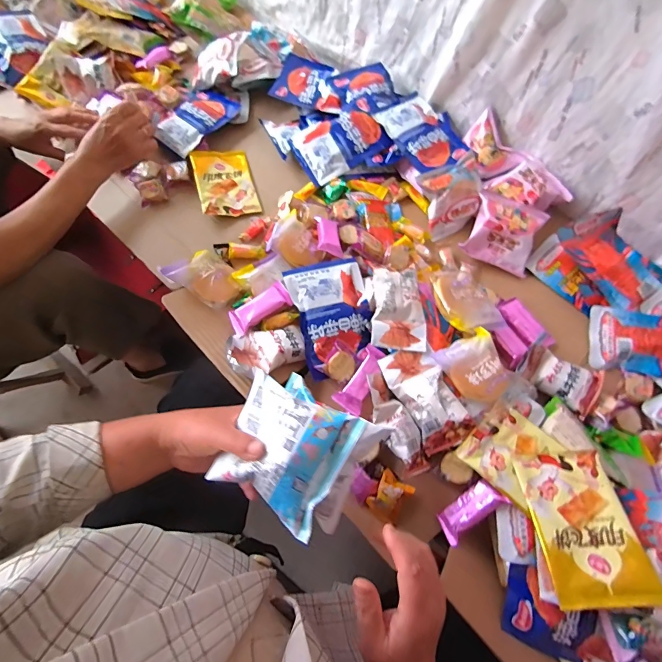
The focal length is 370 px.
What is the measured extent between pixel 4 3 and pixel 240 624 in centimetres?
121.8

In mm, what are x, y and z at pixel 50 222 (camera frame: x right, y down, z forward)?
(-451, -173, 573)

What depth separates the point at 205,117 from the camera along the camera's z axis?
2.321ft

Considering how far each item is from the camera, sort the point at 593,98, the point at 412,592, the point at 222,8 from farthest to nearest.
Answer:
the point at 222,8
the point at 593,98
the point at 412,592

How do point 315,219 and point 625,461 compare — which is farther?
point 315,219

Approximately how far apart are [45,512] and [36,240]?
0.45 meters

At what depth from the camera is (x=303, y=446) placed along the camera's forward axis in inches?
12.89

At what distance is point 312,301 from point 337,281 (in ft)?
0.17

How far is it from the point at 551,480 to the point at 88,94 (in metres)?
1.05

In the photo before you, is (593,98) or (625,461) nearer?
(625,461)

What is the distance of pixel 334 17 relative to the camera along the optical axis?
758 mm

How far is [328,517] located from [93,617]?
205mm

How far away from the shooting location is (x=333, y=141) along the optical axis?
664mm

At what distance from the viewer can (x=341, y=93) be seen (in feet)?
2.27

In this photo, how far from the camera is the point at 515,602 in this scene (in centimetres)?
41.1

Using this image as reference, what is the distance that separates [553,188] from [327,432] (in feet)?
1.87

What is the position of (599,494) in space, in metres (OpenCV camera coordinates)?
(0.307, 0.188, 0.429)

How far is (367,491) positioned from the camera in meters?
0.49

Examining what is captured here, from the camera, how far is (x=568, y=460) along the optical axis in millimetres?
455

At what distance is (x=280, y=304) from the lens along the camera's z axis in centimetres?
53.8

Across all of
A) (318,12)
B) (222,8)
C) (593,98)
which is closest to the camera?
(593,98)

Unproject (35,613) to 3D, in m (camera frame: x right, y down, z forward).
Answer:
(-0.161, 0.153, 0.190)

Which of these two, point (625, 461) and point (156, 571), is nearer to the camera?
point (156, 571)
